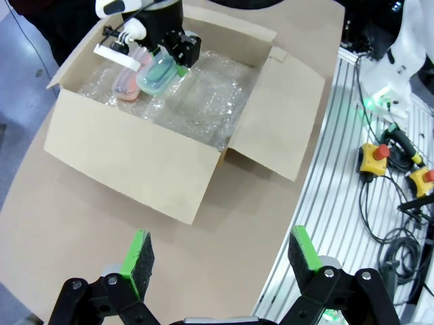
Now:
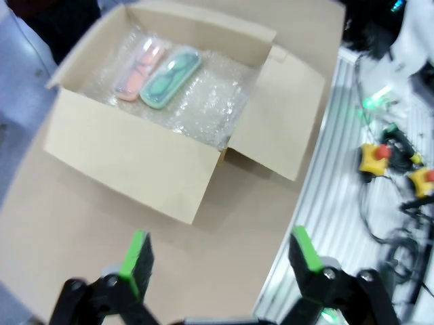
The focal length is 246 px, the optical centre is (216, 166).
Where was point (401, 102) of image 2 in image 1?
[402, 102]
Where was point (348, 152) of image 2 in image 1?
[349, 152]
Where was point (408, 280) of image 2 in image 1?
[410, 281]
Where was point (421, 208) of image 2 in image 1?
[422, 208]
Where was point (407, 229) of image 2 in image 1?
[408, 230]
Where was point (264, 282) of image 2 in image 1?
[265, 282]
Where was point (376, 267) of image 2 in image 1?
[377, 268]
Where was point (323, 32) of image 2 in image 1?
[324, 32]
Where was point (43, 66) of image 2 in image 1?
[43, 66]
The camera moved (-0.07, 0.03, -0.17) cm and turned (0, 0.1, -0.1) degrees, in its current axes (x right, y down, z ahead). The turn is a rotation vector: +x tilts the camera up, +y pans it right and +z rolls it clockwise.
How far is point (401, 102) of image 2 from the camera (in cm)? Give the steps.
Same point in image 1: (402, 102)
Lens distortion: too large to triangulate
Depth by eye ≈ 64.9 cm
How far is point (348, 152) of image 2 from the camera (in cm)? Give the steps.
Same point in image 1: (349, 152)
Lens distortion: too large to triangulate
Depth by eye ≈ 65.3 cm
